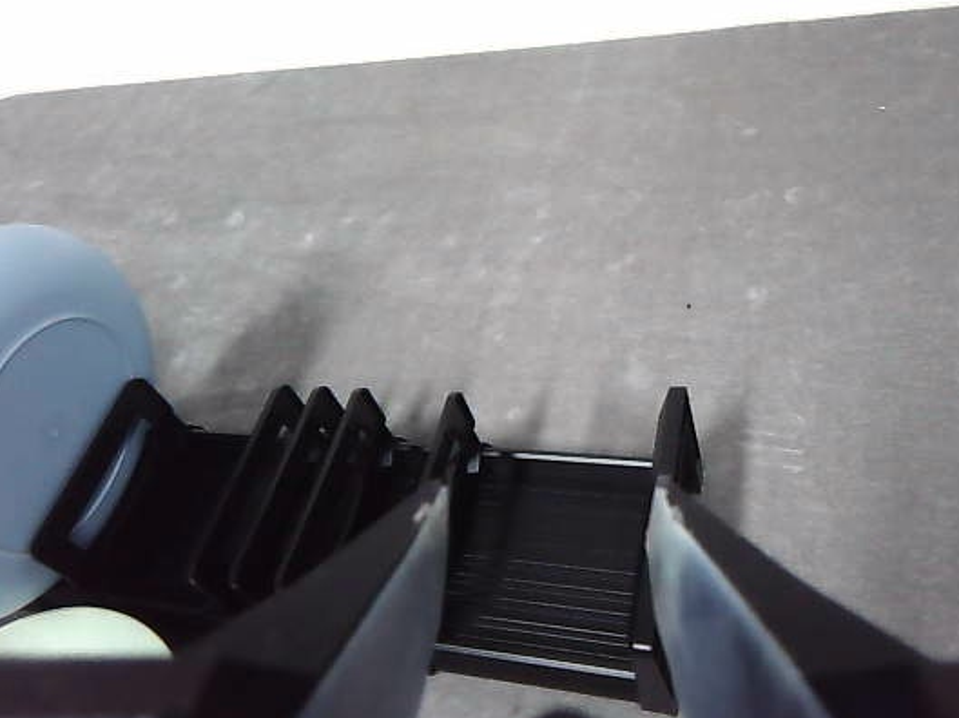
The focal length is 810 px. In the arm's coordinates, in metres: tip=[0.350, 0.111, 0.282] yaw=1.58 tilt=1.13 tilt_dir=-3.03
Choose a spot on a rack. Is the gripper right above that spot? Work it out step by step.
Rack: at (537, 566)
Where the gripper would land: below the image
Offset right in the image ≈ -0.057 m
Offset up in the image ≈ 0.131 m
Image right, in the arm's axes = (cos(yaw), sin(yaw)) = (cos(1.58), sin(1.58)) = (-0.009, 1.000)
Image up, in the arm's axes = (-sin(yaw), cos(yaw)) = (-1.000, -0.009)
Move = offset right · image right + offset up · image up = -0.057 · (-0.009, 1.000) + 0.131 · (-1.000, -0.009) = (-0.130, -0.058) m
Target = tip + move = (0.350, 0.111) + (-0.130, -0.058) = (0.220, 0.053) m
Length of the move = √((-0.130)² + (-0.058)²) = 0.142 m
Lined up (within 0.02 m)? 0.142 ≥ 0.02, so no
